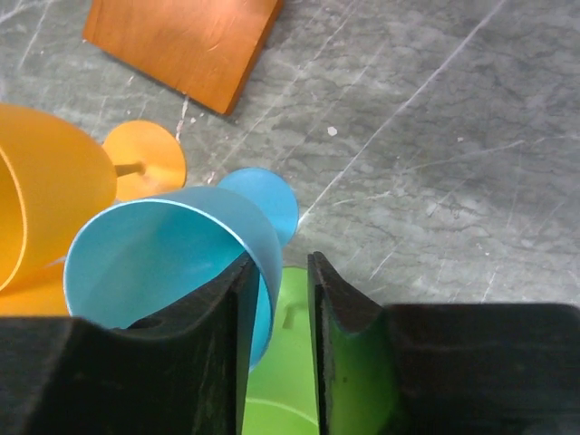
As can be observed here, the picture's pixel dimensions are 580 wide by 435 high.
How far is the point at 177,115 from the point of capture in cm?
28.5

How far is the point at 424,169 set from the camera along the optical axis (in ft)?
0.91

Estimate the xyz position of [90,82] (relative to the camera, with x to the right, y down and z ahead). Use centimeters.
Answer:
(-16.7, -10.7, 28.5)

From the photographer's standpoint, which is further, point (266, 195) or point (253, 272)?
point (266, 195)

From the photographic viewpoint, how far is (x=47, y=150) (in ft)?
0.49

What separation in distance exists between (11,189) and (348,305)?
0.21m

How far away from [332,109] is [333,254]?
11.7 centimetres

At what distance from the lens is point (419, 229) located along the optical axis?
0.944 feet

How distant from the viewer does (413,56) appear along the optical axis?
0.855 feet

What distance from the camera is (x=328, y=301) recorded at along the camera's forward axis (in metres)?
0.09

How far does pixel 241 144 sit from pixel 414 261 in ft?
0.56

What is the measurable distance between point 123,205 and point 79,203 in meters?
0.04

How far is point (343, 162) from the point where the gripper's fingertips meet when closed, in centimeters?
15.0

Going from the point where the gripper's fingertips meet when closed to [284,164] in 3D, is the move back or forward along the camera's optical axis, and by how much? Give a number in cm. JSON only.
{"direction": "forward", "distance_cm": 13.6}

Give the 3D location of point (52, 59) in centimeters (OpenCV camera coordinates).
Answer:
(-19.7, -12.5, 28.4)

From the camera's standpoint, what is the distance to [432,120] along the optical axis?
269 millimetres

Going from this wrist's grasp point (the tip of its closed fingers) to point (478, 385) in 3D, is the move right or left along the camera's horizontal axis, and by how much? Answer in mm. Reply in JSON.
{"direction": "right", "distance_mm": 19}

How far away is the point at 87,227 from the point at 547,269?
1.061 feet

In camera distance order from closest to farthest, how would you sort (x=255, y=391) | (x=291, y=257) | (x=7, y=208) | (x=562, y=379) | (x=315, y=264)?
(x=562, y=379) < (x=315, y=264) < (x=255, y=391) < (x=7, y=208) < (x=291, y=257)

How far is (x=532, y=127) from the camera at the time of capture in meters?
0.26

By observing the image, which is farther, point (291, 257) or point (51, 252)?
point (291, 257)

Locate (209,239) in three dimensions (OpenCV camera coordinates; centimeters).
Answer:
(-4.9, 1.4, 19.9)

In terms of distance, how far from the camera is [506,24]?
0.25 m

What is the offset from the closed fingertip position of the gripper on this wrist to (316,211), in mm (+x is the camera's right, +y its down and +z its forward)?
(19, -20, 142)

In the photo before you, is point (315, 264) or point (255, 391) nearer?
point (315, 264)

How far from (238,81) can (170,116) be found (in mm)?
69

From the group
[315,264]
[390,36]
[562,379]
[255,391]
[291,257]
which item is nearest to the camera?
[562,379]
